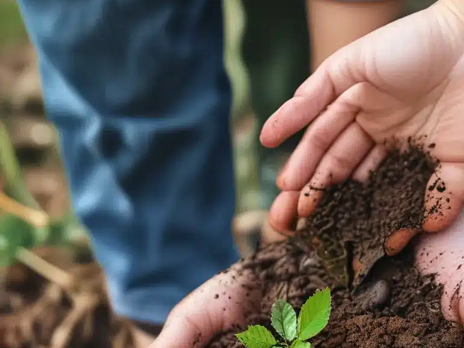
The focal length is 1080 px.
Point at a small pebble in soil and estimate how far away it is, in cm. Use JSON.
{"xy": [375, 296], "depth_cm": 47.6}
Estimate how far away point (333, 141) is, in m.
0.490
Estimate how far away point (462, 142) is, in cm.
47.3
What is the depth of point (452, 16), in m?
0.456
